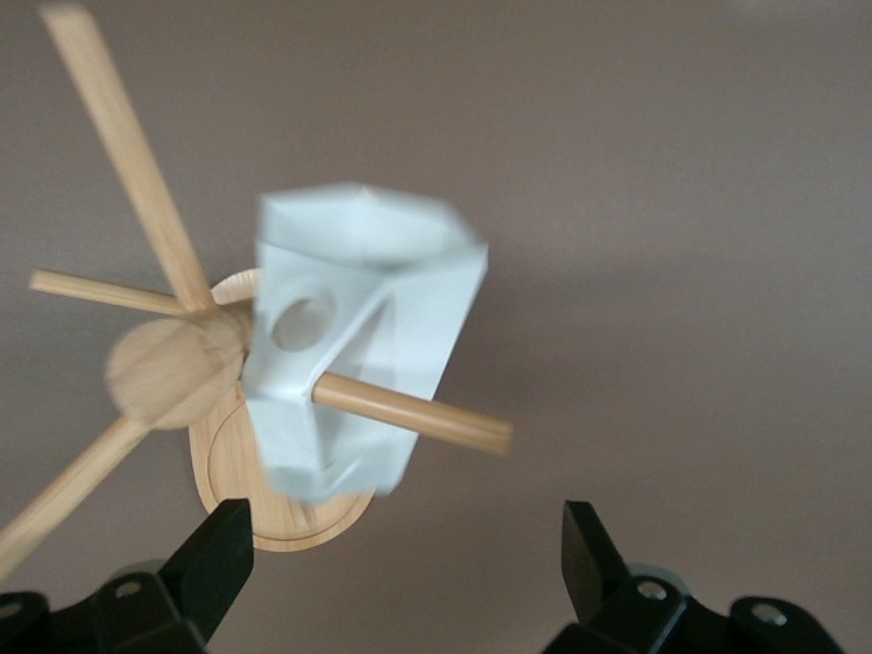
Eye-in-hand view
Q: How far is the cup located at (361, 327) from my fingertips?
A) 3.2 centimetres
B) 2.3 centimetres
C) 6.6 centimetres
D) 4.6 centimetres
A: C
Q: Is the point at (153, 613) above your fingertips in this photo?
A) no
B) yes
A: A
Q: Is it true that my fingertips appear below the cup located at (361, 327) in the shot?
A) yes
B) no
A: A
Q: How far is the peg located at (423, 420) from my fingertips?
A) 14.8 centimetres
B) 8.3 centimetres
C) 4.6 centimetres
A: C
